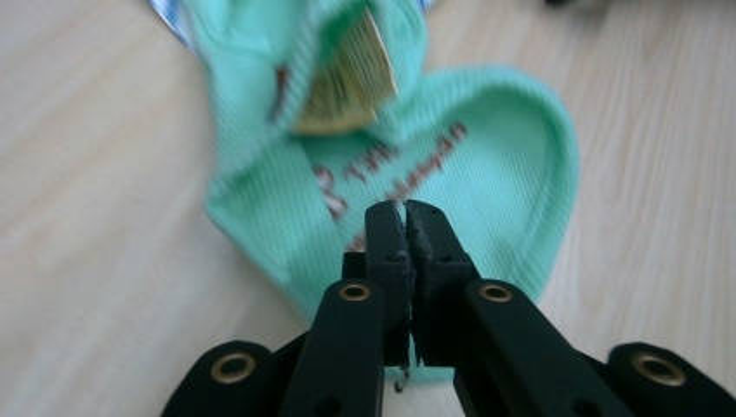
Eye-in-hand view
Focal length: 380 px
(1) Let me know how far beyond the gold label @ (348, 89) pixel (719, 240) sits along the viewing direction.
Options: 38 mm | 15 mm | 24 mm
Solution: 38 mm
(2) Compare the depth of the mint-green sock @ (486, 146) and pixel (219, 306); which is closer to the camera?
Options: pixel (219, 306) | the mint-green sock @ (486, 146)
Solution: pixel (219, 306)
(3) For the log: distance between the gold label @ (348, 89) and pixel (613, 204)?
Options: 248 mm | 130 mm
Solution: 130 mm
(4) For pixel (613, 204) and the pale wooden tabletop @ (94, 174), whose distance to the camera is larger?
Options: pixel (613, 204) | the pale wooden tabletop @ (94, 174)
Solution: pixel (613, 204)
